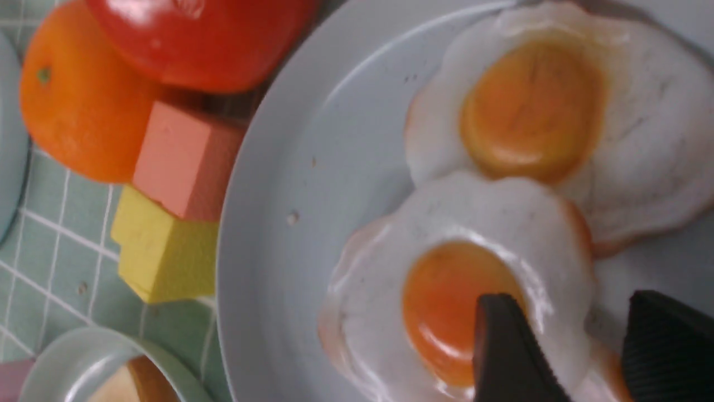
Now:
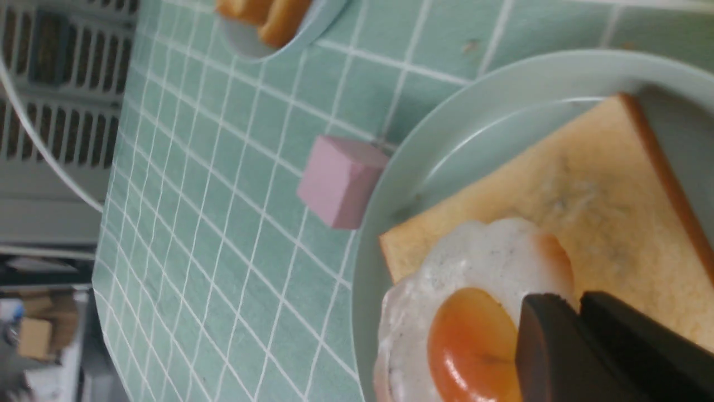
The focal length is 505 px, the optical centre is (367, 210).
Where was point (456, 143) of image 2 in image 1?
[74, 369]
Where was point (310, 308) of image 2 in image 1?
out of view
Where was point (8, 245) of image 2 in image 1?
out of view
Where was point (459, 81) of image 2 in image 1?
[79, 314]
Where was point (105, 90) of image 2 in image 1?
out of view
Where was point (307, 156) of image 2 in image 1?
out of view
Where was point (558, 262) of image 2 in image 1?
moved
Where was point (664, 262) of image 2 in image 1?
out of view
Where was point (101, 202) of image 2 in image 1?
out of view
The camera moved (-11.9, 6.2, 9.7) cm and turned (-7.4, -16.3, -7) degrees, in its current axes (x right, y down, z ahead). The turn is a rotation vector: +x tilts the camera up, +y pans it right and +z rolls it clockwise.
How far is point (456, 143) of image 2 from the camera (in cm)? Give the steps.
Same point in image 1: (74, 369)
Lens distortion: small
With the camera's turn undone = (74, 369) rotated by (7.4, 16.3, 7) degrees = (237, 263)
Parallax in x = 237 - 456 = -219 px
Pixels from centre = 237 - 367 = -130 px
Depth = (focal length * move right - pixels from centre * move ahead) / parallax = (505 * (-11.9) - (-130) * 9.7) / (-219) = (-6009.5 - (-1261)) / (-219) = -4748.5 / (-219) = 21.7 cm
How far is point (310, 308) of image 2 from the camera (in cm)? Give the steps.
Same point in image 1: out of view, so can't triangulate
Depth by eye ≈ 30.3 cm
